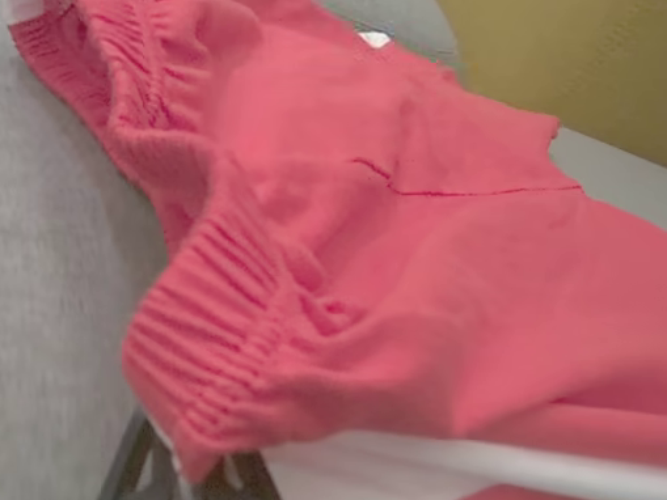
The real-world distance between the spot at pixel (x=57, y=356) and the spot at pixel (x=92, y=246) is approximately 0.037 m.
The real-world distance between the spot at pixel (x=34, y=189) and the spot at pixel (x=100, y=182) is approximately 0.020 m.
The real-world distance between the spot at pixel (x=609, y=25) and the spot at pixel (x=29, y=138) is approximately 0.589 m.
